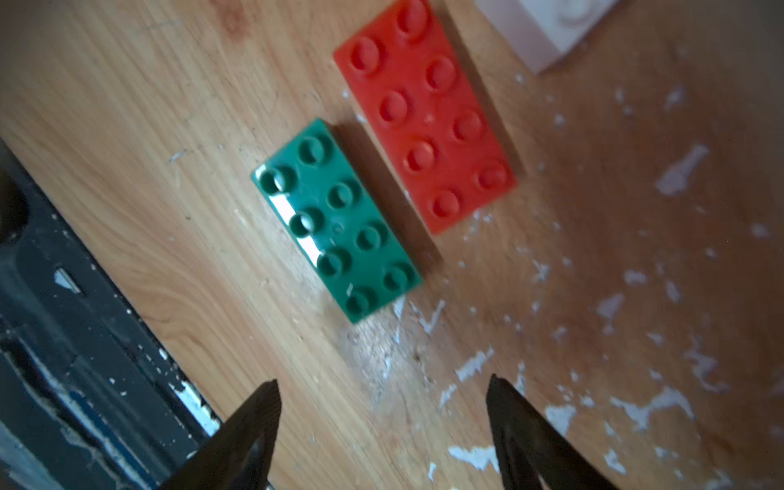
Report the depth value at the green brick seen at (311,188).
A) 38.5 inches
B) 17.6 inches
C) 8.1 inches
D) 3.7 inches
D)
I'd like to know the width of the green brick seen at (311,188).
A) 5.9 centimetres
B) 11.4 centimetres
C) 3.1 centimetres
C)
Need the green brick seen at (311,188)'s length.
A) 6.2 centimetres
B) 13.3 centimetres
A)
